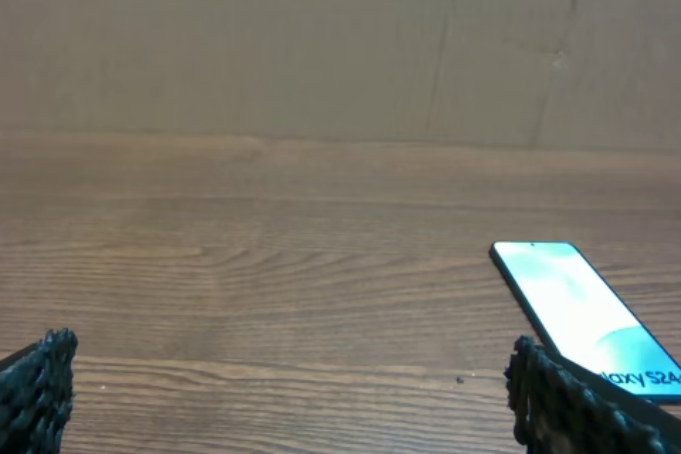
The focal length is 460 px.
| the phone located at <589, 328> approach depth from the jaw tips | 18 cm |
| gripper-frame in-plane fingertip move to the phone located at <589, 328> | Right 21 cm / down 15 cm |
